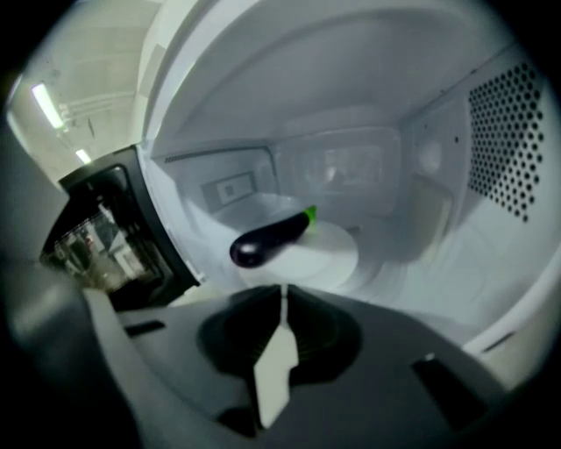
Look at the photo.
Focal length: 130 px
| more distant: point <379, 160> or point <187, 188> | point <379, 160> |
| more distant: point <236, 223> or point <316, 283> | point <236, 223> |
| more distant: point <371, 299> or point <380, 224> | point <380, 224> |
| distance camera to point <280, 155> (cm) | 29.3 |
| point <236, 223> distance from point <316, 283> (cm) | 18.7 |
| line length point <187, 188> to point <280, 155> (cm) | 21.3 |
